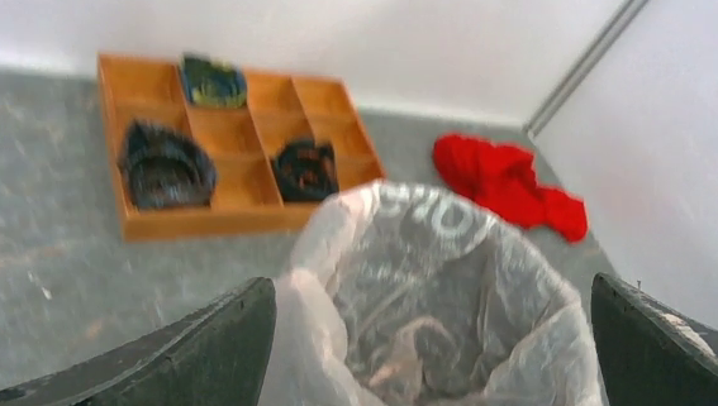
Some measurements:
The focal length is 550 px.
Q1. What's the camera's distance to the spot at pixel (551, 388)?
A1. 38.6 centimeters

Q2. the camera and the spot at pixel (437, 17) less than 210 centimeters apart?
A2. yep

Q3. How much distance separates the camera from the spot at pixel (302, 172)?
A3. 74.7 centimeters

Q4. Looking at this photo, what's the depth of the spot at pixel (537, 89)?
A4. 110.5 centimeters

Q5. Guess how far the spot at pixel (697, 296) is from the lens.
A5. 85.7 centimeters

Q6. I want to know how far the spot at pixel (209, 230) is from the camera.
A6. 67.5 centimeters

